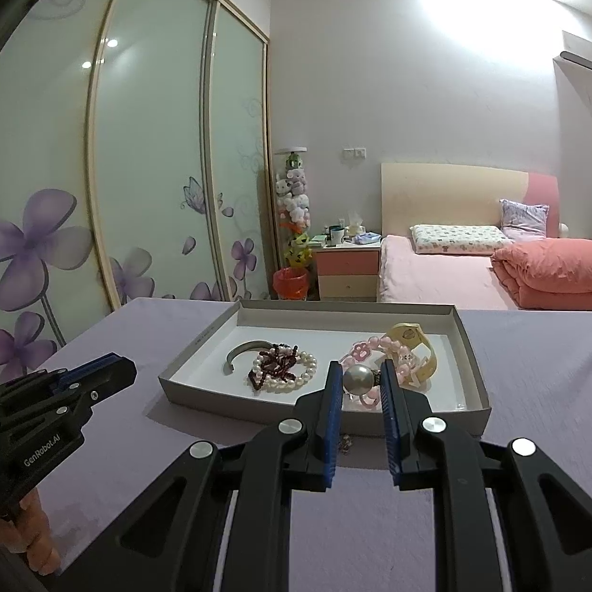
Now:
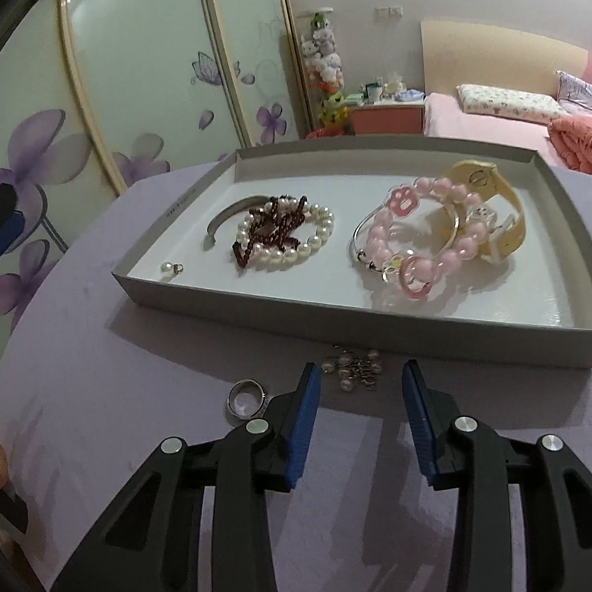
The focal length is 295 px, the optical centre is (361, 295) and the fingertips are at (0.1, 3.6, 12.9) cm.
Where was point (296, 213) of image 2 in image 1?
[290, 357]
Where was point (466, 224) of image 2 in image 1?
[398, 365]
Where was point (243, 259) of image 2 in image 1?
[258, 384]
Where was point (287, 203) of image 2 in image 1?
[284, 349]
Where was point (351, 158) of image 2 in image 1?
[323, 317]
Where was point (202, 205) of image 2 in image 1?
[217, 339]
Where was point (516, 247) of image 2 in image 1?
[431, 374]
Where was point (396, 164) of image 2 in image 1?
[355, 322]
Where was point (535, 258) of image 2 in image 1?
[446, 375]
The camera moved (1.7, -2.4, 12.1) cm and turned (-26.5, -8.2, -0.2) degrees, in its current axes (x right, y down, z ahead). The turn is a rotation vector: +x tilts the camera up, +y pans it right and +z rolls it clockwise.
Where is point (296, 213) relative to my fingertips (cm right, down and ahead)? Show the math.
Match in image 1: (290, 357)
Lens distortion: small
Corrected for the turn = (290, 357) rotated by (26.5, 8.2, 0.2) degrees = (334, 218)
Shift in x = 334 - 296 = 38 px
Pixels from centre = 334 - 361 = -27 px
Depth = (focal length · move right - pixels from centre · move ahead) / shift = (295 · 1.7 - (-27) · 12.1) / 38 = (501.5 - (-326.7)) / 38 = 828.2 / 38 = 21.8 cm
Right of the camera ≈ -5.1 cm
Down from the camera ≈ -6.4 cm
Offset = (right, down, depth) - fingertips = (-5.1, -6.4, 21.8) - (0.1, 3.6, 12.9) = (-5.2, -10.0, 8.9) cm
If I closed now, would that point be between the fingertips? no
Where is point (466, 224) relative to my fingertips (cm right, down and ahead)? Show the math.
Match in image 1: (398, 365)
Lens distortion: too large to triangulate
Depth ≈ 15.7 cm
Right of the camera ≈ 6.0 cm
Down from the camera ≈ -4.1 cm
Offset = (right, down, depth) - fingertips = (6.0, -4.1, 15.7) - (0.1, 3.6, 12.9) = (5.9, -7.7, 2.8) cm
If I closed now, would that point be between the fingertips? no
